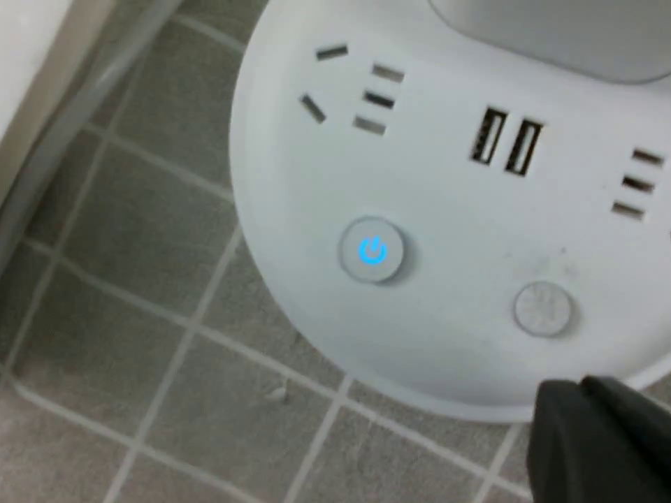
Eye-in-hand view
Along the camera's viewing axis, the plain round button seen at (543,309) is 14.7 centimetres out.
The distance from the camera to the blue power sign seen at (372,249) is 14.9 centimetres.
The distance from the camera to the point at (58,219) comes out to 18.9 centimetres.
Measured from the camera, the point at (428,237) is 15.0 centimetres away.
The distance from the camera to the point at (368,460) comes out to 18.5 centimetres.
The camera sees the point at (399,274) at a depth of 15.1 centimetres.
The distance from the camera to the point at (374,195) is 15.1 centimetres.
